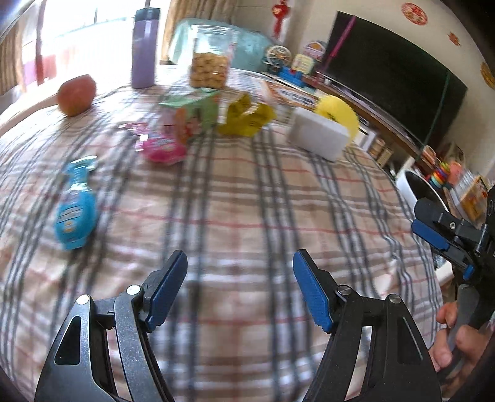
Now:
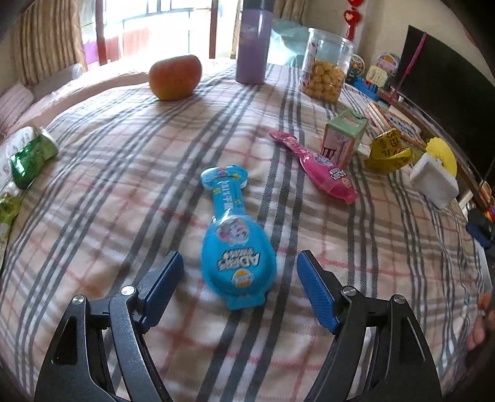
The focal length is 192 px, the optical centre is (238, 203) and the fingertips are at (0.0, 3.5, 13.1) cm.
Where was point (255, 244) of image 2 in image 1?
[81, 203]
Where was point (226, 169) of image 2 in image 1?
[81, 159]
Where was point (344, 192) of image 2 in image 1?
[162, 155]
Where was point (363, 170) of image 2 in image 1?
[217, 138]
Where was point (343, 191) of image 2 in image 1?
[161, 155]
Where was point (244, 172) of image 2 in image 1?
[93, 159]
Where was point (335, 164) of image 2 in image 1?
[171, 136]
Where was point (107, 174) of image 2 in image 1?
[21, 179]
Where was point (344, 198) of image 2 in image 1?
[163, 161]
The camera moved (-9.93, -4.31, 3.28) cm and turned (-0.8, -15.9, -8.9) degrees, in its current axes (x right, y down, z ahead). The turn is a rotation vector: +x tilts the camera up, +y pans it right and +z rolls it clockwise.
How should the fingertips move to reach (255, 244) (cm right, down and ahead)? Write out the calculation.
Same point in image 1: (81, 203)
Lens distortion: too large to triangulate
Estimated depth: about 11.2 cm
Right of the camera = (x - centre x) * depth / focal length = (255 - 238) * 11.2 / 192 = 1.0 cm
Down from the camera = (y - centre y) * depth / focal length = (244 - 203) * 11.2 / 192 = 2.4 cm
Offset = (right, down, depth) - fingertips = (1.0, 2.4, 11.2) - (0.0, 3.5, 13.1) = (1.0, -1.1, -1.9) cm
Would closing now pinch that exact spot? maybe
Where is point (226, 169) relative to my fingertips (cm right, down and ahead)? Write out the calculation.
Same point in image 1: (81, 159)
Lens distortion: too large to triangulate
Estimated depth: about 15.2 cm
Right of the camera = (x - centre x) * depth / focal length = (226 - 238) * 15.2 / 192 = -0.9 cm
Down from the camera = (y - centre y) * depth / focal length = (169 - 203) * 15.2 / 192 = -2.7 cm
Offset = (right, down, depth) - fingertips = (-0.9, -2.7, 15.2) - (0.0, 3.5, 13.1) = (-0.9, -6.2, 2.1) cm
Would closing now pinch that exact spot? no
